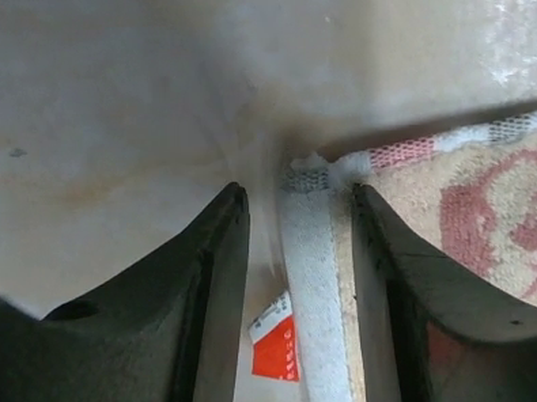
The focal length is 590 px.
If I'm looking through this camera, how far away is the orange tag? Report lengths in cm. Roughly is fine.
17
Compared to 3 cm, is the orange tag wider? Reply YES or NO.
NO
